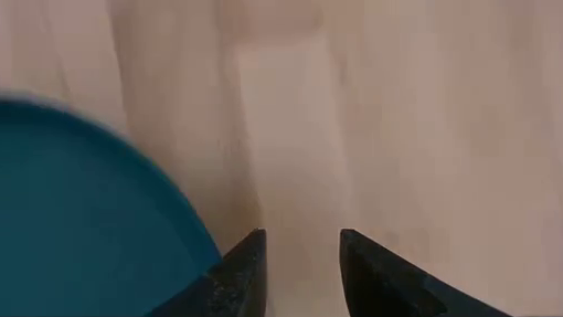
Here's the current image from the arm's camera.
Input: How far do I shift left or right to line up with the dark teal plate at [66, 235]? (in inches) Digits only. Count right as positive.
Output: -4
Input: Suppose you drive the end effector forward by 3 inches. Would you still come up short of the dark teal plate? Yes or no?
Output: No.
